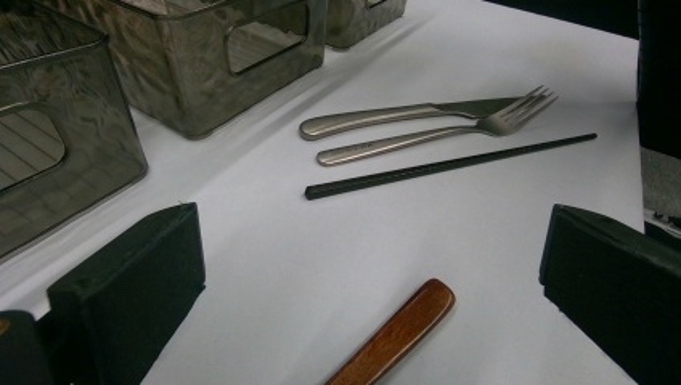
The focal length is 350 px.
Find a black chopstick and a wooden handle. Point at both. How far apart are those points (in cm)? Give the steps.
Black chopstick: pixel (330, 188), depth ≈ 20.3 cm
Wooden handle: pixel (421, 312), depth ≈ 15.2 cm
Offset across the image ≈ 6.9 cm
Depth offset = 20.3 - 15.2 = 5.1 cm
Total distance = sqrt(offset across the image^2 + depth offset^2) = sqrt(6.9^2 + 5.1^2) = 8.6 cm
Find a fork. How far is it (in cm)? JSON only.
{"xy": [509, 119], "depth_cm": 27.6}
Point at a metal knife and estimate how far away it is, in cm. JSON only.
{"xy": [318, 127], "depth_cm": 24.0}
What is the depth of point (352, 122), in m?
0.248
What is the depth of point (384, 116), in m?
0.257
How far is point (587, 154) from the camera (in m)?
0.259
